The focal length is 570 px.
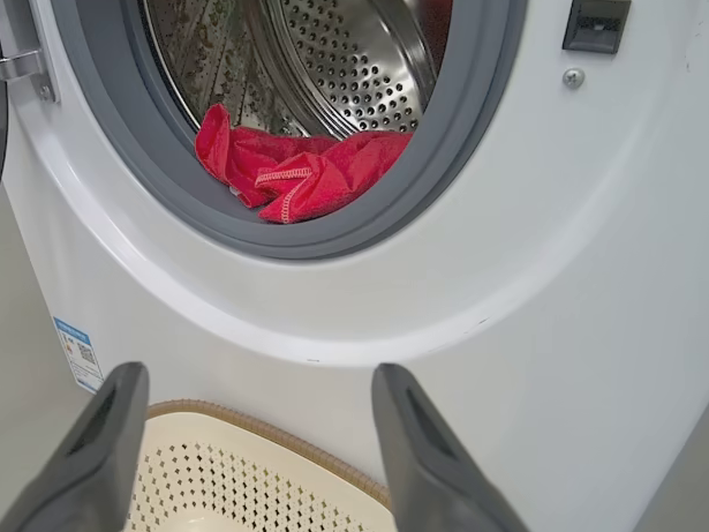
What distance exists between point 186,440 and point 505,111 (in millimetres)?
407

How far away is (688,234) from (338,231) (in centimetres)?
19.0

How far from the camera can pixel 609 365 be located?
0.322 meters

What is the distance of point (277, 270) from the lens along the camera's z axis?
1.436 feet

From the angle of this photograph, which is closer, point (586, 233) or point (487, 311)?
point (586, 233)

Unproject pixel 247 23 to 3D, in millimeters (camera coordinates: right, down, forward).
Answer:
(-139, -307, 746)

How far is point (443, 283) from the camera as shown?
0.370 m

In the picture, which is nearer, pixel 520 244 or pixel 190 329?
pixel 520 244

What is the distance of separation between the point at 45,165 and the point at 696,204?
482mm

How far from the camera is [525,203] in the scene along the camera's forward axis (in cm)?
32.5

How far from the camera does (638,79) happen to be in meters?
0.276

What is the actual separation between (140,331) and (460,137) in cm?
37.0

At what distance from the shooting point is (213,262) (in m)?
0.468

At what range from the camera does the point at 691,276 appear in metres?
0.285

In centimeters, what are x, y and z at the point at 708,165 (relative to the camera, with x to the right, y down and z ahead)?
(14.0, -3.9, 26.3)

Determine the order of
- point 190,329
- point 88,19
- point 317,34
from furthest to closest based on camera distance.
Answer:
1. point 317,34
2. point 190,329
3. point 88,19

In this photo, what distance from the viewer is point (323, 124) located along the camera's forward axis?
2.583 ft

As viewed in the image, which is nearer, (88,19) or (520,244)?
(520,244)

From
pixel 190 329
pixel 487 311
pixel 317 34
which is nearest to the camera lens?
pixel 487 311

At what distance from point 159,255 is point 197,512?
28.1 cm

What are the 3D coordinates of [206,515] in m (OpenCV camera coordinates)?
(-0.154, 0.264, 0.561)

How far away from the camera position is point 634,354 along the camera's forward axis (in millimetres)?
313

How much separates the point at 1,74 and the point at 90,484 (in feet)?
1.548
